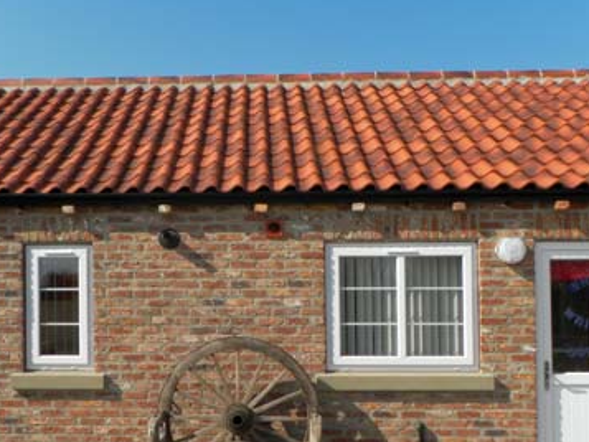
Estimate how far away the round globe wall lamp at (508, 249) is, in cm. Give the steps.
Edge pixels: (493, 251), (527, 251)
Physical size ≈ 32.7 cm
Size in the image = 527 - 493 = 34 px
Focal length ≈ 590 px
Distance = focal length · physical size / size in the image = 590 · 32.7 / 34 = 567.4 cm
